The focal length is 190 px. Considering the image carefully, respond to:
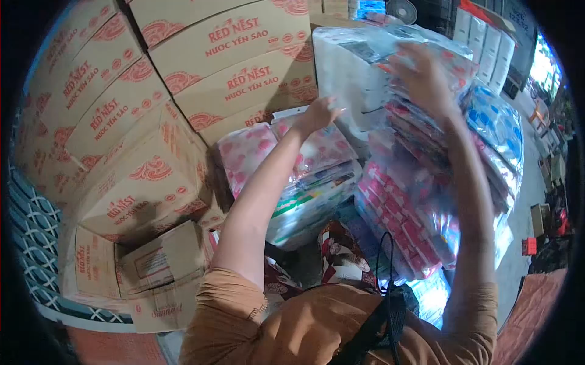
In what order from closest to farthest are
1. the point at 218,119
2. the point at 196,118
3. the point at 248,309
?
the point at 248,309
the point at 196,118
the point at 218,119

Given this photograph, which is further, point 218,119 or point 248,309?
point 218,119

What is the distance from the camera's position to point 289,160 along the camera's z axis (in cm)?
32.9

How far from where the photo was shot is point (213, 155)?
87.7 centimetres

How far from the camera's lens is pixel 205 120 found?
0.69 metres

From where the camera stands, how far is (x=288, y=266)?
0.96 meters

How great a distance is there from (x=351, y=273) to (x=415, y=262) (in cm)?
20.6

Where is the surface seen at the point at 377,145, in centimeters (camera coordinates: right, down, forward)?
(22.5, -9.7, 47.5)

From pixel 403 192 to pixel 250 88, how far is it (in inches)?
25.86

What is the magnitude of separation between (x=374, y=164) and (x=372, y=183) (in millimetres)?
67

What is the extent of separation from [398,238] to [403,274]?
14.5 cm

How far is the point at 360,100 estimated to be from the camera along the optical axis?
20.64 inches

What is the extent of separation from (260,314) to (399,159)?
449mm

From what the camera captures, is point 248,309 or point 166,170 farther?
point 166,170

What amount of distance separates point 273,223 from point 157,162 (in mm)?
462

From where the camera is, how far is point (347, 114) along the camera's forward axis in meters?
0.61

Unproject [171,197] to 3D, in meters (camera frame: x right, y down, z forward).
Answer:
(-0.419, 0.057, 0.530)

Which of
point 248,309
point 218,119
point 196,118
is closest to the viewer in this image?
point 248,309

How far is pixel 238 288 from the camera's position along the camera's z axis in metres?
0.18

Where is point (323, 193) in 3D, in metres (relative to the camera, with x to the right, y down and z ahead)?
(0.102, 0.045, 0.679)

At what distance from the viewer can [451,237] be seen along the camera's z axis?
300mm

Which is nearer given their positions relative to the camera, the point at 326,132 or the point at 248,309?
the point at 248,309

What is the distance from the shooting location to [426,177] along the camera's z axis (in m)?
0.36
